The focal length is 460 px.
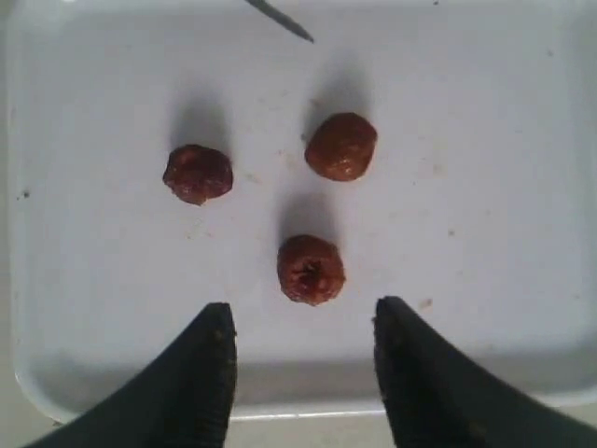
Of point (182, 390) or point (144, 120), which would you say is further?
point (144, 120)

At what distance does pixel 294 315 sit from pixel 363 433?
57 millimetres

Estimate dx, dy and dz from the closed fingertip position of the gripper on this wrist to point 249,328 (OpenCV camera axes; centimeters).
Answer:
(-2.2, 1.9, 7.9)

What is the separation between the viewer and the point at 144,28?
201mm

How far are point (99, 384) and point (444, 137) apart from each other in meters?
0.182

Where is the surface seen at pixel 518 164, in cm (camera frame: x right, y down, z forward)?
(9.8, -1.8, 20.4)

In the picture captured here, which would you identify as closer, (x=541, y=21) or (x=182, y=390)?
(x=182, y=390)

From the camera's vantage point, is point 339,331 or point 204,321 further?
point 339,331

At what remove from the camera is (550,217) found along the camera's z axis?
20.4 centimetres

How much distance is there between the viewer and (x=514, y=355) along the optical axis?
19.9 cm

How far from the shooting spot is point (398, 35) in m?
0.205

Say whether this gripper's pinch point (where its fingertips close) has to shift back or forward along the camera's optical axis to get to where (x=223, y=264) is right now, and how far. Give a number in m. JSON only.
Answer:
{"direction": "forward", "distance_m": 0.079}

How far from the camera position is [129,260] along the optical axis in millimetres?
198

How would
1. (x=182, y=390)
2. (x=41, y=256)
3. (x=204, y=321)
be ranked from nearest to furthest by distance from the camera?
(x=182, y=390) → (x=204, y=321) → (x=41, y=256)

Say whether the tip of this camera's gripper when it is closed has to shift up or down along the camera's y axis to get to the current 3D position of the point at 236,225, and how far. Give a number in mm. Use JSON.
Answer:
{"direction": "up", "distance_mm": 25}

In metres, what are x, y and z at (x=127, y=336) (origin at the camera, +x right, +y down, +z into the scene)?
(-0.072, 0.056, 0.198)

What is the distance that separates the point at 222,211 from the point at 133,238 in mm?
39

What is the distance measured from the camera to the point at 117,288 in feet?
0.648

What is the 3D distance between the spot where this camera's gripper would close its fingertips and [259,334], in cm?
8.4

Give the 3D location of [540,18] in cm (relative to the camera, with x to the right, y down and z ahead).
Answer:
(11.0, -8.5, 20.9)

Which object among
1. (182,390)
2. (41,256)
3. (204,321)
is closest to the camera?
(182,390)

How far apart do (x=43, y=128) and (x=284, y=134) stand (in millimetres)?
103

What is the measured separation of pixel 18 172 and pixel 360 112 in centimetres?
14.9

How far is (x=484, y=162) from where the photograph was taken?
0.669 ft

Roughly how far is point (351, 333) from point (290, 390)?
0.035m

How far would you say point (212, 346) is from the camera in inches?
3.73

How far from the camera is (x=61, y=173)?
0.649ft
